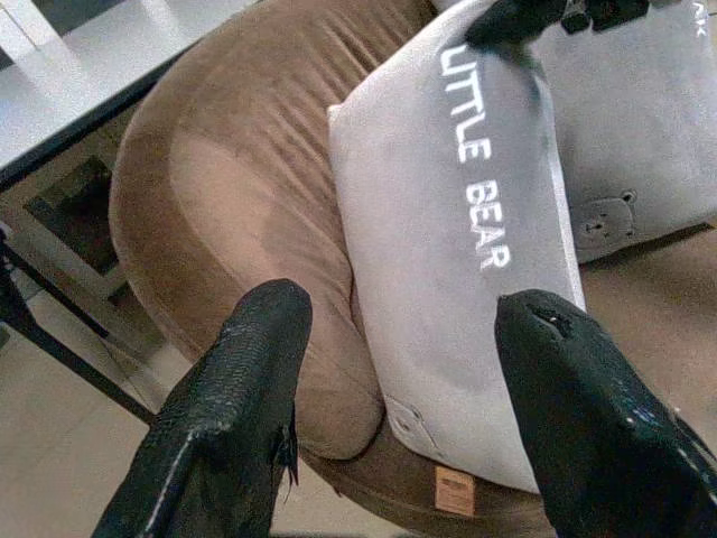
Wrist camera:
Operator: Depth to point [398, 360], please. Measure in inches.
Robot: Around 16.9 inches
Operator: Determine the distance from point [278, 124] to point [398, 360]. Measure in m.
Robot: Around 0.370 metres
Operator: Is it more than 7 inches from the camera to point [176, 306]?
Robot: Yes
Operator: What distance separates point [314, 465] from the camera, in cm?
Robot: Around 59.5 centimetres
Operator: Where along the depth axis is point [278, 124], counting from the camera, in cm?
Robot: Around 62.0 centimetres
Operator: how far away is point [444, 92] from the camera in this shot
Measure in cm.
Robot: Around 32.8 centimetres
